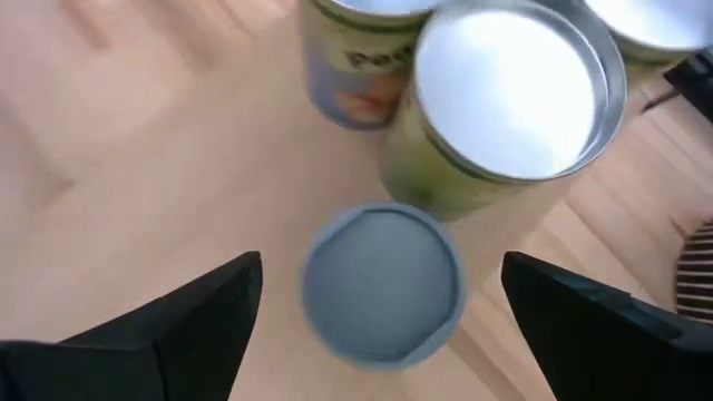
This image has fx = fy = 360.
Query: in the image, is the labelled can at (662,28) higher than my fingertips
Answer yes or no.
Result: Yes
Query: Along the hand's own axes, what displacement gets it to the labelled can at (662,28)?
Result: Right 3.8 inches, up 2.7 inches, forward 1.6 inches
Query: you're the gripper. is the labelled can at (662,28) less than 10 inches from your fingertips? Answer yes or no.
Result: Yes
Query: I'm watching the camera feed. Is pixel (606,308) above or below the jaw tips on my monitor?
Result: Below
